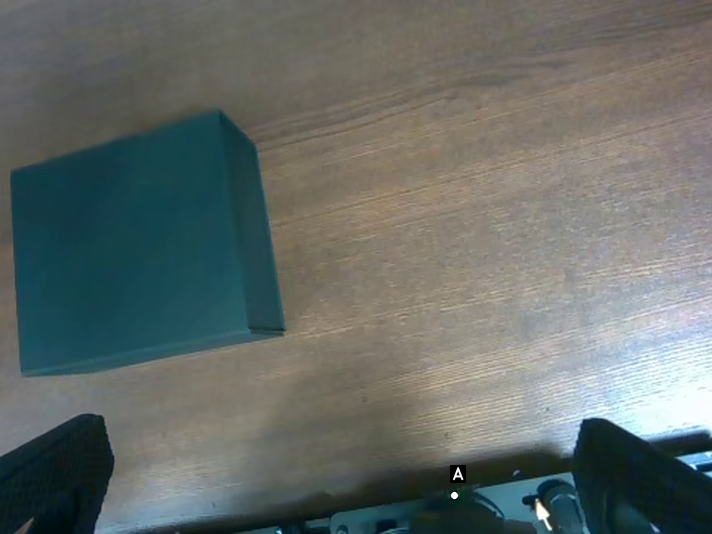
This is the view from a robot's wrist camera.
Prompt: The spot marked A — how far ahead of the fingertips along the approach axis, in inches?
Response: Around 7.2 inches forward.

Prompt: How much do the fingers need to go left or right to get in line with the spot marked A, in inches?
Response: About 3.3 inches to the right, I think.

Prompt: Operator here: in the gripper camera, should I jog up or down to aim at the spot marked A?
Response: Needs to go down.

